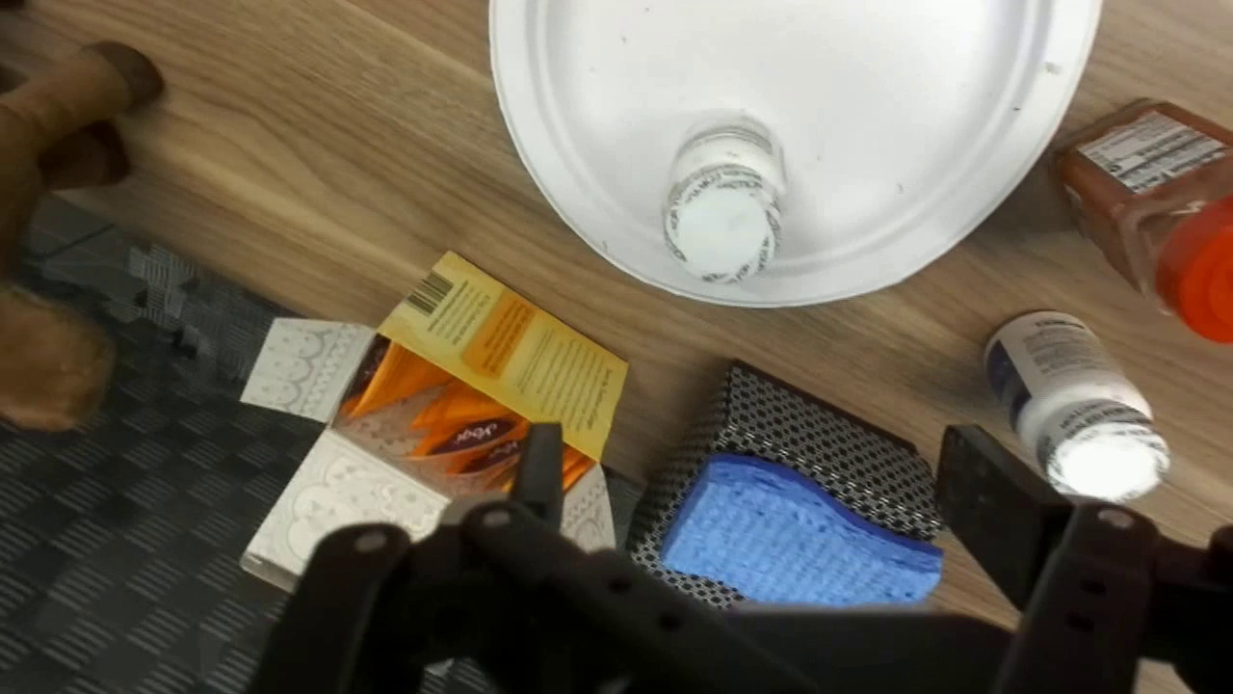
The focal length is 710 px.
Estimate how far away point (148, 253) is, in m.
0.608
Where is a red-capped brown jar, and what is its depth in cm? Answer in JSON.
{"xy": [1144, 165], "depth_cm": 23.5}
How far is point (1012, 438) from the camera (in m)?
0.358
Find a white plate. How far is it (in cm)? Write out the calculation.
Position in the image: (909, 93)
Opposite edges: (520, 153), (1040, 153)
Size in the image = 1040 - 520 = 520 px
Actual size ≈ 20.4 cm
Distance = focal length × actual size / size in the image = 710 × 20.4 / 520 = 27.9 cm
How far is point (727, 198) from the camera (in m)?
0.234
